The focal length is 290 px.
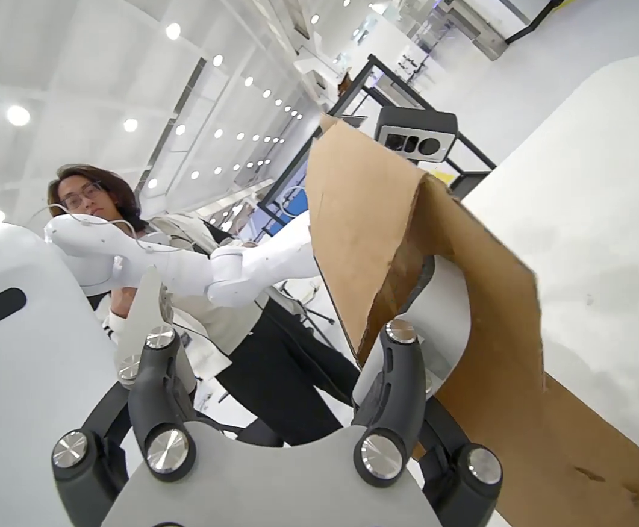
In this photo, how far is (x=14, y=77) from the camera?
191.5 cm

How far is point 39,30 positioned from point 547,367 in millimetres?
3472

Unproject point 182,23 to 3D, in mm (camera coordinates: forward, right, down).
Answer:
(2994, -1548, -2727)

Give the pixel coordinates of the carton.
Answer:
(494,320)

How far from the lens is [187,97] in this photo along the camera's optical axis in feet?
12.357

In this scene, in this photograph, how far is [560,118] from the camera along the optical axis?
51.1 cm

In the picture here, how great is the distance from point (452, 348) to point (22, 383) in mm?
358

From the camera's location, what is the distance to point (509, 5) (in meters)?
3.091

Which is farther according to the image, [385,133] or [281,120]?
[281,120]

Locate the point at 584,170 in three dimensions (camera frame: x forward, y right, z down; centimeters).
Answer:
(38.8, 34.5, -12.0)

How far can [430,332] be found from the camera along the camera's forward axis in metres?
0.092

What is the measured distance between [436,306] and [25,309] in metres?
0.374

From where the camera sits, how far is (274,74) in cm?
500.2

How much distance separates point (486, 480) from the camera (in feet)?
0.234

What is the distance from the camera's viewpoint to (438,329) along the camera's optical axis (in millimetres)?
91

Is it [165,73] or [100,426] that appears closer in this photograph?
[100,426]

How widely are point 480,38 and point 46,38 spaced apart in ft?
14.645

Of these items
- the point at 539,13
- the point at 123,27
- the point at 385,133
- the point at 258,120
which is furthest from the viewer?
the point at 258,120
